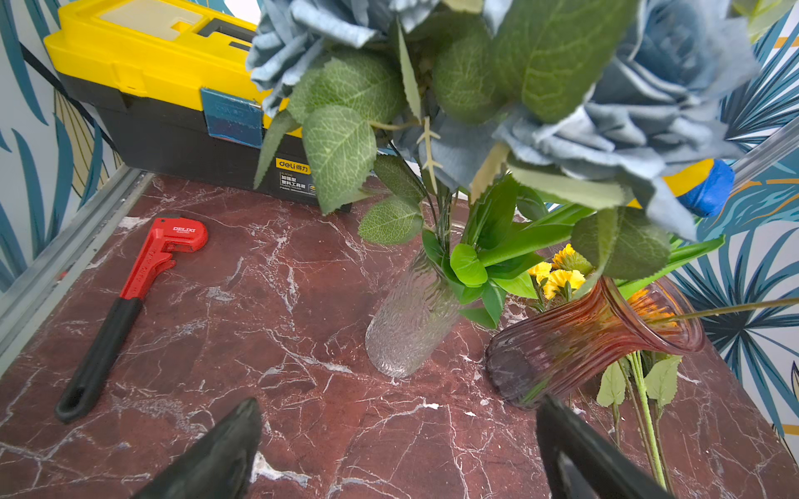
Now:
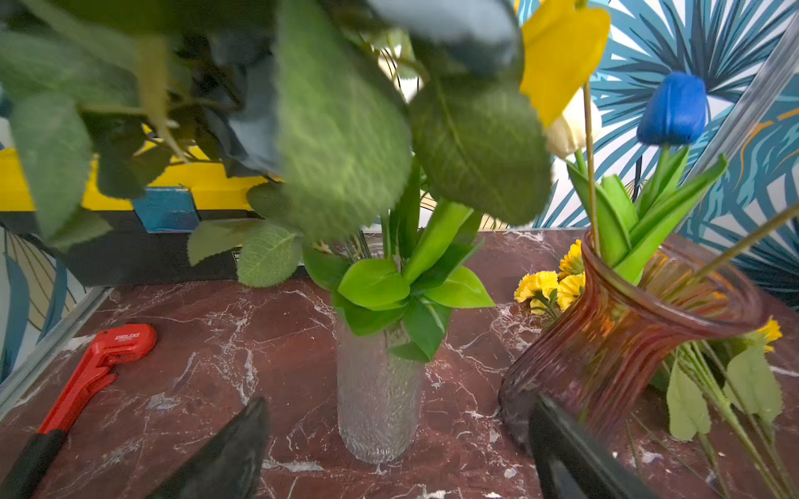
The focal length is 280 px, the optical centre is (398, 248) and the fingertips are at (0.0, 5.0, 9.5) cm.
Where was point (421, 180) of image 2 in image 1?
[519, 198]
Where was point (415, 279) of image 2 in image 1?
[489, 267]
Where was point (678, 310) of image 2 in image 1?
[651, 329]
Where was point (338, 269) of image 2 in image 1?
[432, 242]
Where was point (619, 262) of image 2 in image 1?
[622, 284]
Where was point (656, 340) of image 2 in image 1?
[625, 344]
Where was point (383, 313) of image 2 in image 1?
[470, 289]
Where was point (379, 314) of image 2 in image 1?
[469, 290]
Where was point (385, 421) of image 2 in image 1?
[414, 351]
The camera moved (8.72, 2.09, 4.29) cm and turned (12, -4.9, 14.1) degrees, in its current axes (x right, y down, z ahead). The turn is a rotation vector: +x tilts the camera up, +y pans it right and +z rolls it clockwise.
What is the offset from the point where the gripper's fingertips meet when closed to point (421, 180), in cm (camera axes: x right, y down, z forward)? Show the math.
Match in image 1: (519, 198)
Lens distortion: small
Corrected for the turn = (519, 198) rotated by (-12, 4.9, -14.1) degrees = (536, 225)
Shift in x = 536 − 421 = 115 px
Pixels from centre = 536 − 398 = 138 px
Depth = (focal length × move right − pixels from centre × move ahead) ÷ shift = (280 × 8.72 − 138 × 4.29) ÷ 115 = (2441.6 − 592.02) ÷ 115 = 1849.58 ÷ 115 = 16.1 cm
Right of the camera ≈ 1.3 cm
Down from the camera ≈ -3.7 cm
Offset = (right, down, depth) − fingertips = (1.3, -3.7, 16.1) − (0.0, 5.0, 9.5) = (1.3, -8.7, 6.6) cm
Would the fingertips close on that exact spot? no
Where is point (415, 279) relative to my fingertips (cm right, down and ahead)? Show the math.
Match in image 1: (489, 267)
Lens distortion: small
Corrected for the turn = (489, 267) rotated by (-12, 4.9, -14.1) degrees = (529, 301)
Shift in x = 529 − 415 = 114 px
Pixels from centre = 529 − 398 = 131 px
Depth = (focal length × move right − pixels from centre × move ahead) ÷ shift = (280 × 8.72 − 131 × 4.29) ÷ 114 = (2441.6 − 561.99) ÷ 114 = 1879.61 ÷ 114 = 16.5 cm
Right of the camera = (x − centre x) × depth ÷ focal length = (415 − 398) × 16.5 ÷ 280 = 1.0 cm
Down from the camera = (y − centre y) × depth ÷ focal length = (279 − 248) × 16.5 ÷ 280 = 1.8 cm
Offset = (right, down, depth) − fingertips = (1.0, 1.8, 16.5) − (0.0, 5.0, 9.5) = (1.0, -3.2, 7.0) cm
Would the fingertips close on that exact spot? no
